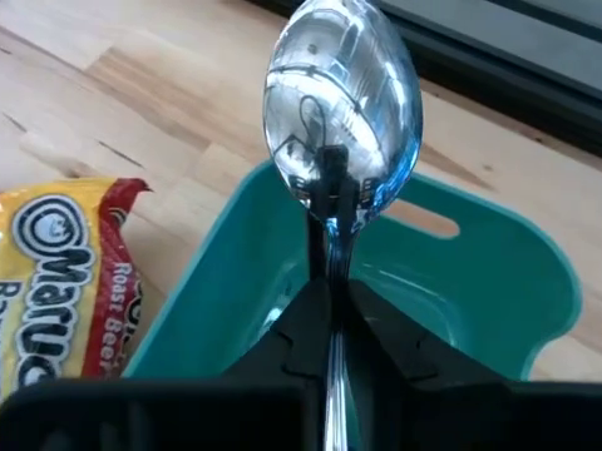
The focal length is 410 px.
Q: Distance from camera to the spot at pixel (5, 33) minus distance to the spot at pixel (69, 298): what is it (millimeters)?
A: 116 mm
Q: Work out how far the spot at pixel (405, 69) is from the camera's viewpoint. [millimeters]
A: 102 mm
Q: What's the distance to the spot at pixel (152, 149) from the camera position (millimeters)?
A: 206 mm
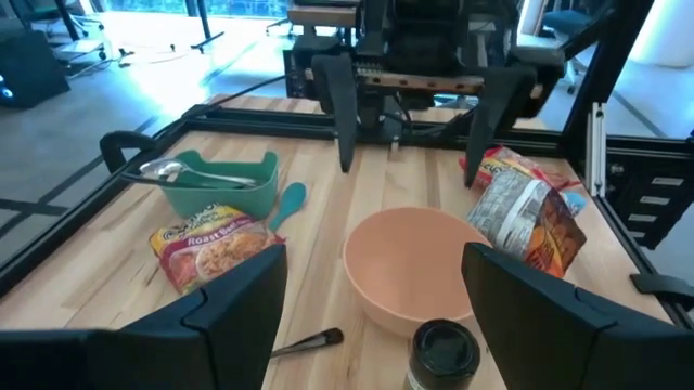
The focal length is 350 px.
Q: Distance from camera to the spot at pixel (179, 53) minus distance to the spot at pixel (341, 138): what is it (millimeters)?
A: 3943 mm
Q: Work out how far the spot at pixel (389, 295) is from the camera's viewpoint. [millimeters]
A: 392 mm
Q: What's the distance to the spot at pixel (502, 120) from the camera position (millimeters)?
A: 239 mm
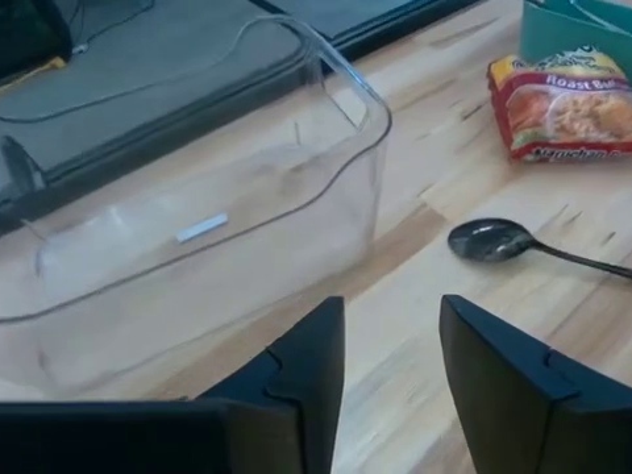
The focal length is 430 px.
Q: Distance from camera to the spot at pixel (630, 281) minus distance to the spot at pixel (474, 425): what is it (millimeters)?
A: 174 mm
Q: Work out how far the spot at pixel (123, 21) is from the camera's viewpoint. [millimeters]
A: 2749 mm
Q: What's the distance to the spot at pixel (45, 153) from the camera position (millimeters)?
A: 353 mm
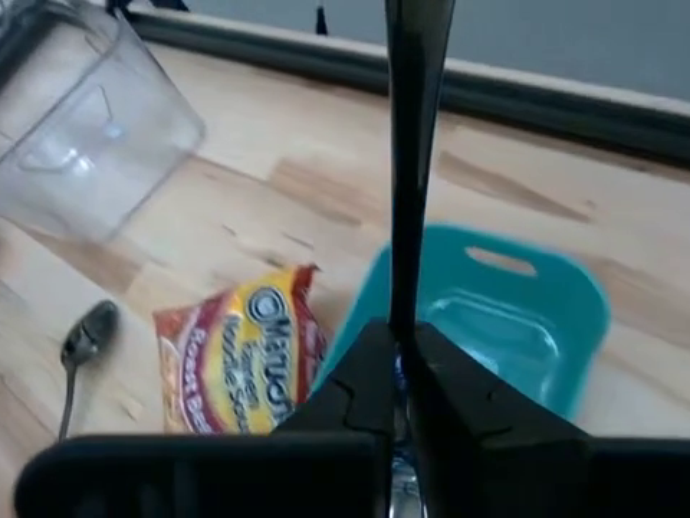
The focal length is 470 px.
Q: Distance from camera to the spot at pixel (131, 397) minus distance to the spot at pixel (623, 371): what is it (millimeters)?
A: 96 mm
Q: Work out how far the spot at pixel (423, 335) is from the camera's viewpoint. [millimeters]
A: 95 mm
Q: What's the distance to the spot at pixel (95, 383) from the camera position (millimeters)?
A: 335 mm
